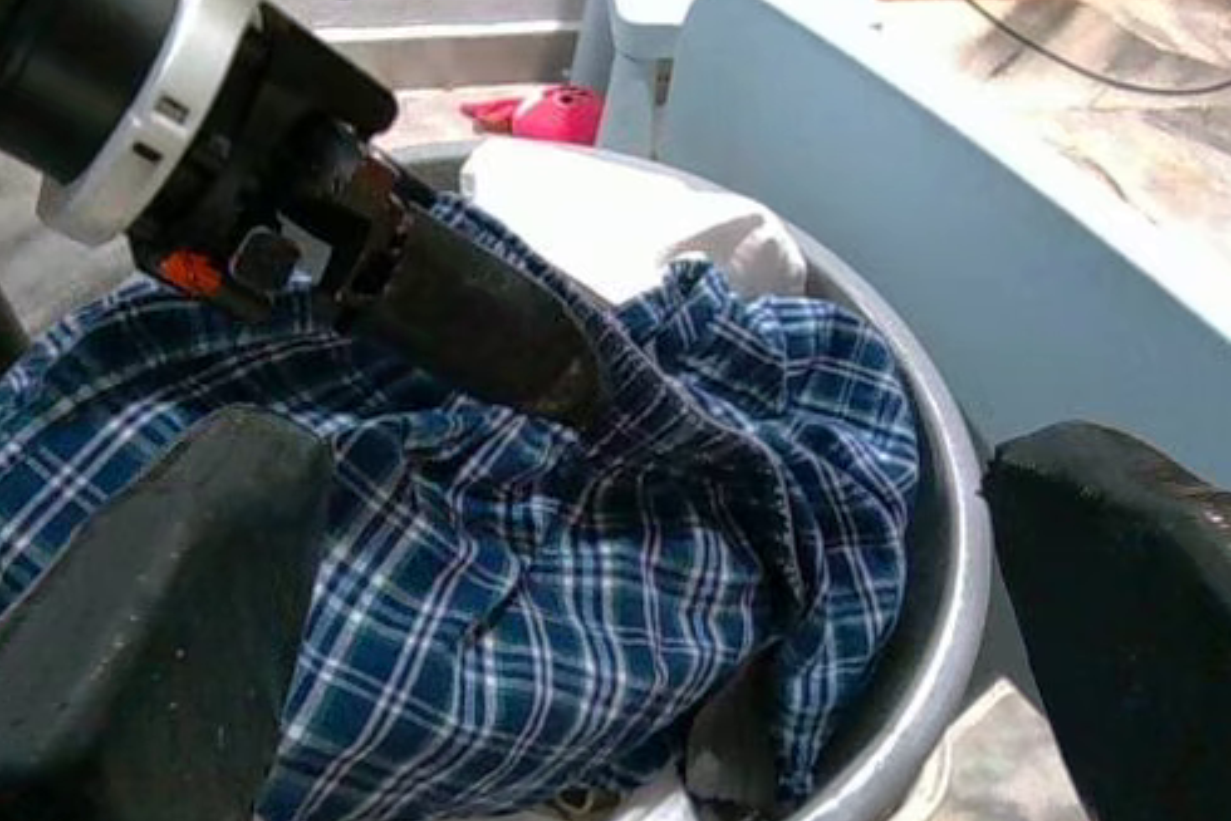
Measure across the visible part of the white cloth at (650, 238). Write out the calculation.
Real span ≈ 13.4 cm
Edges: (467, 195), (804, 274)
Span in pixels = √((804 − 467)² + (274 − 195)²) = 346 px
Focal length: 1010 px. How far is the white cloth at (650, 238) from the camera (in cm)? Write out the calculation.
Distance from the camera = focal length × real span ÷ span in pixels = 1010 × 13.4 ÷ 346 = 39.1 cm
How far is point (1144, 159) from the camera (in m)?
1.246
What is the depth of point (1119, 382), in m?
0.344
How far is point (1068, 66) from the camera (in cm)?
135.2
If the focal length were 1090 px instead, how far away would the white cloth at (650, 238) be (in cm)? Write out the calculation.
Distance from the camera = focal length × real span ÷ span in pixels = 1090 × 13.4 ÷ 346 = 42.2 cm
